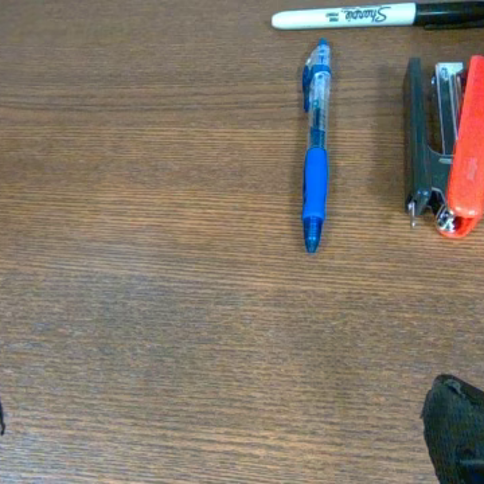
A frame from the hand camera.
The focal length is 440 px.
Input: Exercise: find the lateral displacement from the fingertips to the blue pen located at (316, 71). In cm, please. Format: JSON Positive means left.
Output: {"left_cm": -6}
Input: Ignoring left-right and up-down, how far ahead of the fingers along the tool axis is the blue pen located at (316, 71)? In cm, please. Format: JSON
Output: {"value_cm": 20}
